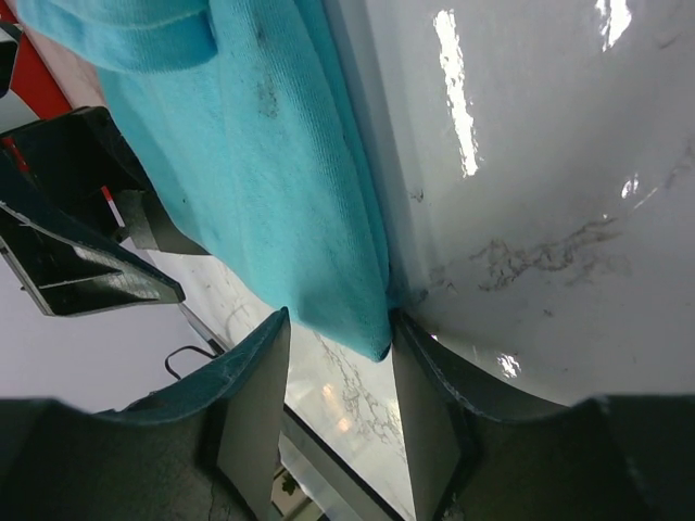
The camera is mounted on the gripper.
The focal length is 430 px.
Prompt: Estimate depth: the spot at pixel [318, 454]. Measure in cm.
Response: about 49.0cm

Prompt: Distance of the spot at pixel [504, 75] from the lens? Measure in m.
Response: about 0.072m

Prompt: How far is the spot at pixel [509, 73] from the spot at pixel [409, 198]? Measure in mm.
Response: about 43mm

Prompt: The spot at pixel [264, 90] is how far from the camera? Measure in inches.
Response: about 4.0in

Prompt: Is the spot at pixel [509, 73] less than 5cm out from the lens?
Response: no

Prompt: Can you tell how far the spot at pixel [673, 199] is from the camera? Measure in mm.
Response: about 62mm

